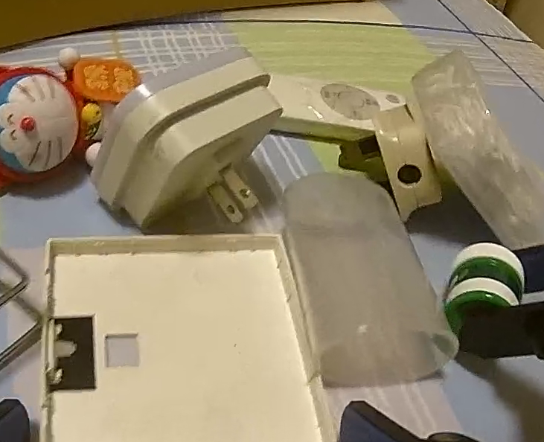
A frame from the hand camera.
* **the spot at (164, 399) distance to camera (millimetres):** 166
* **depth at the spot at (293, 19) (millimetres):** 372
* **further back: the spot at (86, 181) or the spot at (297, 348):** spot at (86, 181)
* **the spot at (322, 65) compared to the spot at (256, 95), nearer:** spot at (256, 95)
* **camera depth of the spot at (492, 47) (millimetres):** 430
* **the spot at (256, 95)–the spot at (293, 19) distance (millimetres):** 201
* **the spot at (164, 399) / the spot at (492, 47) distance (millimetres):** 401
